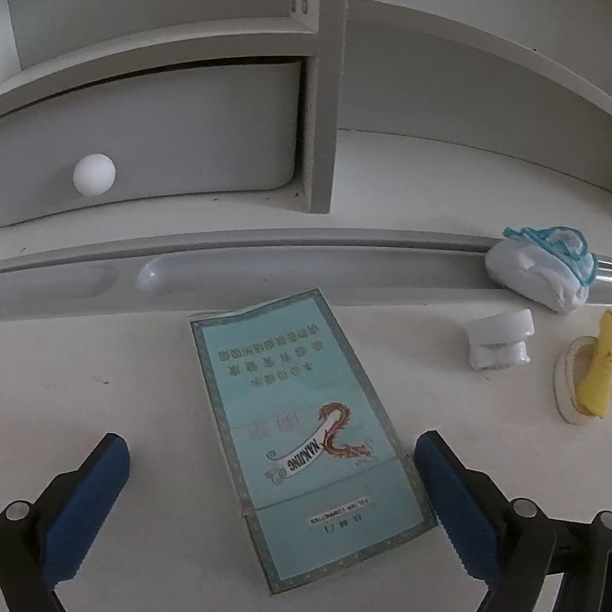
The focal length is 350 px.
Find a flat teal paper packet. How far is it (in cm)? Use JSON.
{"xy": [306, 430], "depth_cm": 11.6}
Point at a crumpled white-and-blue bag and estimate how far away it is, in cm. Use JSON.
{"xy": [543, 264], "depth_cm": 14.1}
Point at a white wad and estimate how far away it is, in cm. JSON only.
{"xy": [500, 341], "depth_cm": 12.2}
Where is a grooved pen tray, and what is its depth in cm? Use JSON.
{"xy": [325, 264], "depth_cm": 17.3}
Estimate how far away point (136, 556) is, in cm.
9.8
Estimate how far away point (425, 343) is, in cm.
14.3
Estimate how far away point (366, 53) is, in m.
0.22
